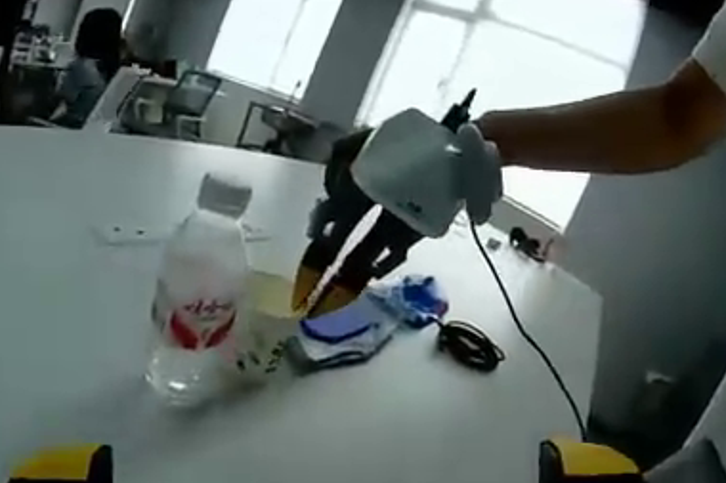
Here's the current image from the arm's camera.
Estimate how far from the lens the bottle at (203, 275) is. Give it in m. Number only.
0.243
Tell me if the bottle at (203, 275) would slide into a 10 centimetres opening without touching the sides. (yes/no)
yes
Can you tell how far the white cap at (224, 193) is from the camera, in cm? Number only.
23.3
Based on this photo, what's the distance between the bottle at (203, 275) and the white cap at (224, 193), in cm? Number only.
5.2
